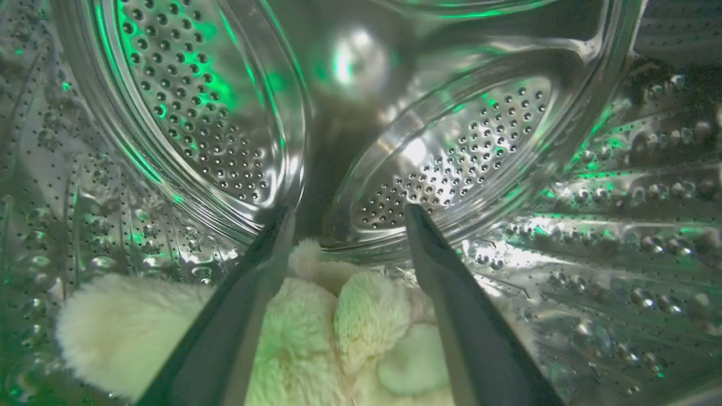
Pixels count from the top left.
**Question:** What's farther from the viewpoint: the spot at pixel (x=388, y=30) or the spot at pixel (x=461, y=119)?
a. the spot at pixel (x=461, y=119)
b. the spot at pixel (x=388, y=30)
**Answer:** a.

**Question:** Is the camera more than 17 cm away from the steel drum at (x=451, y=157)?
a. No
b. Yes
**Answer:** b.

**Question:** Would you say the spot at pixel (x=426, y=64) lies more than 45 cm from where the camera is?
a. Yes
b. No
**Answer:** b.

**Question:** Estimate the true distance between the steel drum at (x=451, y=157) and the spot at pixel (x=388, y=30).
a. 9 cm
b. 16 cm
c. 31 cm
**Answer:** b.

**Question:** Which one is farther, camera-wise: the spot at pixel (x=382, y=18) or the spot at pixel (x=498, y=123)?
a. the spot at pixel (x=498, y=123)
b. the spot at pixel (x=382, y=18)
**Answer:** a.

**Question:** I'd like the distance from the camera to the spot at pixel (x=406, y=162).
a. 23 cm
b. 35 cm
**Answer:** b.

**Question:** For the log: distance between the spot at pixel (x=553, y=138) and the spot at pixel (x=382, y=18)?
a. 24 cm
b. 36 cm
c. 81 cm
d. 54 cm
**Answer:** a.

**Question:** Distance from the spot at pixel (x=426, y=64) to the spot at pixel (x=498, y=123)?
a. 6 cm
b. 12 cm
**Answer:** b.

